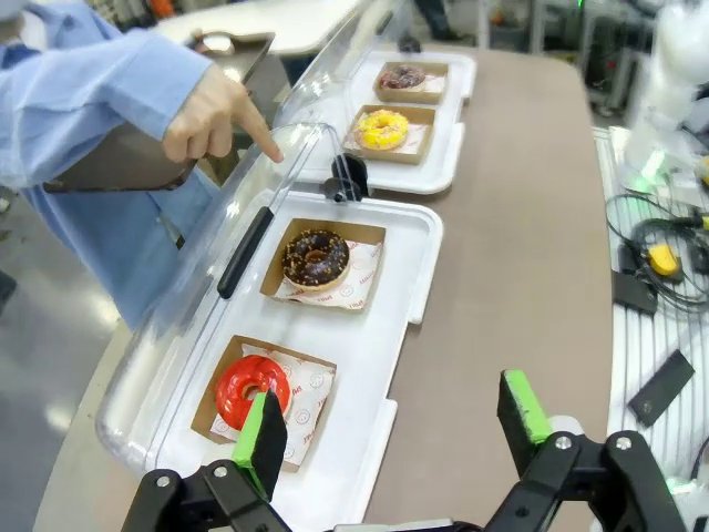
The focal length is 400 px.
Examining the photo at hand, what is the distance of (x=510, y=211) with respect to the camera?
568 millimetres

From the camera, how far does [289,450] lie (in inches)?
16.49

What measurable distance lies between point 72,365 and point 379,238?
1746 mm

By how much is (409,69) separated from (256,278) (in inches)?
21.27

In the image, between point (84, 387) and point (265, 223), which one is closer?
point (265, 223)

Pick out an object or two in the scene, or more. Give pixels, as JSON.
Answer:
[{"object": "red donut", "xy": [253, 384]}]

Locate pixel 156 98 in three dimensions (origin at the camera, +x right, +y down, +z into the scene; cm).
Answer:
(-15.0, -13.2, 26.2)

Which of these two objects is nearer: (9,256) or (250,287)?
(250,287)

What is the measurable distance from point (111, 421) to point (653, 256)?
2.777ft

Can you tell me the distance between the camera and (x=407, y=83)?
73.1 centimetres

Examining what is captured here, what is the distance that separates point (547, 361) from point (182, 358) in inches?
15.69

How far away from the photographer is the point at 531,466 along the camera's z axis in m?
0.089

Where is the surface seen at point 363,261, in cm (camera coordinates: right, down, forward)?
(1.4, -1.5, 55.0)

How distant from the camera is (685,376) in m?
0.490

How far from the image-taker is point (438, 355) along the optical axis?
464mm

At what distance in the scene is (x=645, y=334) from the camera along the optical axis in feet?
1.857

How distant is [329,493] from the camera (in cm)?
38.9
